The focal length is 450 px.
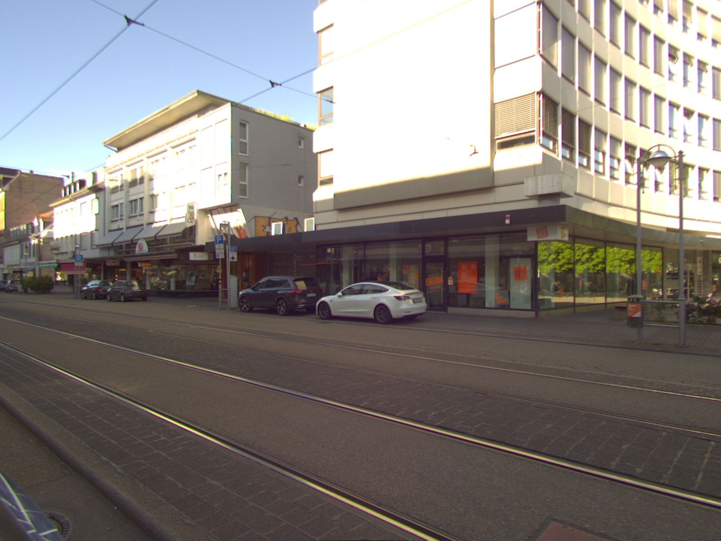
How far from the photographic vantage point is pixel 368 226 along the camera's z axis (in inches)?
752

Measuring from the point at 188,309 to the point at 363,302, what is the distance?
1178cm

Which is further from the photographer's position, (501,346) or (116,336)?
(116,336)

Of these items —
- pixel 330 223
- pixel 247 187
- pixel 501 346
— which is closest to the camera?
pixel 501 346

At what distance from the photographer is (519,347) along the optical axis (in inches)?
380

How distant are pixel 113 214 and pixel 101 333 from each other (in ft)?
127

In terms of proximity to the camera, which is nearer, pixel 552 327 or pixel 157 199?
pixel 552 327

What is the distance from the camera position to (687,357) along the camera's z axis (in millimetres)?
8345

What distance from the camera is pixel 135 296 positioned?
3138 centimetres

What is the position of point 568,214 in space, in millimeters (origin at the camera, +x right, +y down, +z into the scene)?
(6394, -1670, 13686)

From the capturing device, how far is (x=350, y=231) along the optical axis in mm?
19744

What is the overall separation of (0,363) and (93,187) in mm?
43866

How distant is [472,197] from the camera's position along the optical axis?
17840mm

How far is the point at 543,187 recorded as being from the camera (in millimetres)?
14258

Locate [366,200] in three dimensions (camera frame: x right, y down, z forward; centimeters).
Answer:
(28, -323, 2131)

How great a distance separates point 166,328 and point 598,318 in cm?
1367

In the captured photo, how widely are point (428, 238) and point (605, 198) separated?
866cm

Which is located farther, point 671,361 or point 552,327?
point 552,327

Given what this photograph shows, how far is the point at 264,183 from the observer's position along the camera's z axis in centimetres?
3151

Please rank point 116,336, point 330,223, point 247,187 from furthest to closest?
point 247,187
point 330,223
point 116,336

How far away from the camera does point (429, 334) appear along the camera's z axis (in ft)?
40.1

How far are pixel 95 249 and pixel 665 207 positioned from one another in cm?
4917

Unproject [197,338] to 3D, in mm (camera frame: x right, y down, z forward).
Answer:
(-3708, 1501, 10344)
